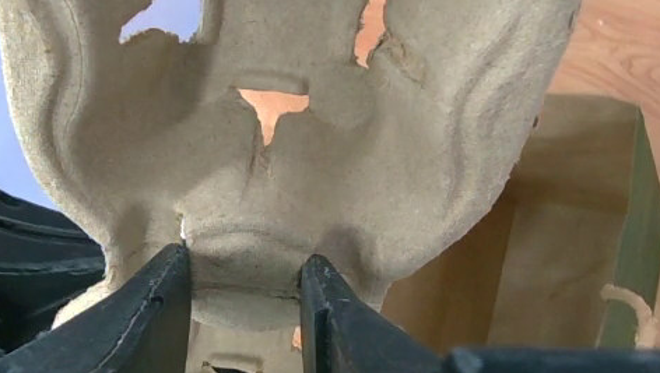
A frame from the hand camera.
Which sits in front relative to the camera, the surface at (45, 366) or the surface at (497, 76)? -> the surface at (45, 366)
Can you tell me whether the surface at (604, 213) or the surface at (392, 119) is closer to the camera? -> the surface at (392, 119)
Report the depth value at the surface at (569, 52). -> around 51.9 cm
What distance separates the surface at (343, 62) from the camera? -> around 16.0 cm
